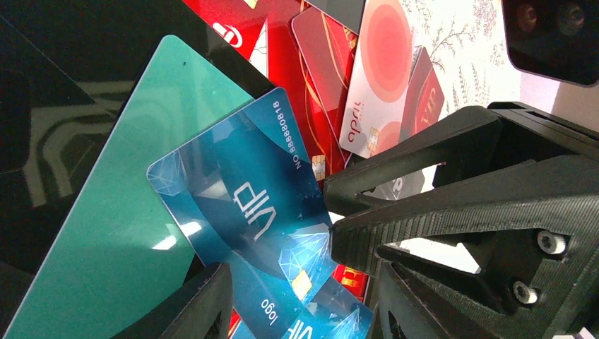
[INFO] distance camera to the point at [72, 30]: 6.4 cm
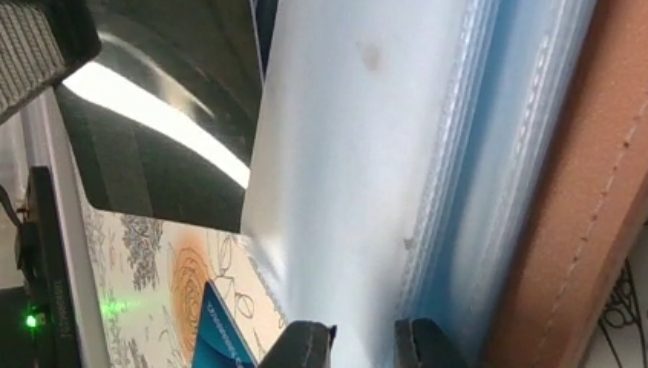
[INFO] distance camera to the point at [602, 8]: 6.2 cm
